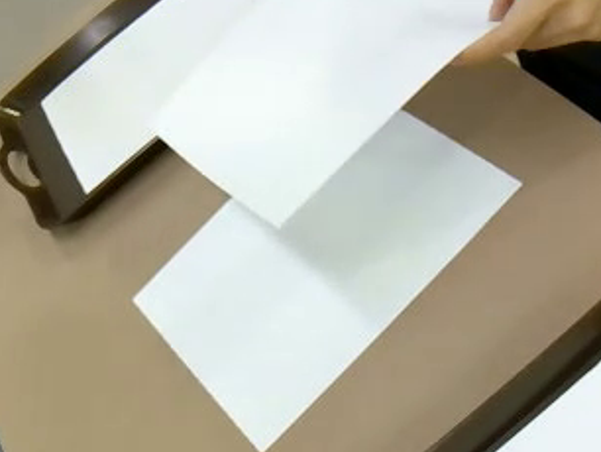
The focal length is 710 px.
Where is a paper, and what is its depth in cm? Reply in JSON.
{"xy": [268, 311], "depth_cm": 58.5}
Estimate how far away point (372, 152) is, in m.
0.609
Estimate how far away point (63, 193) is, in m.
0.745
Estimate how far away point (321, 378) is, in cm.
54.2
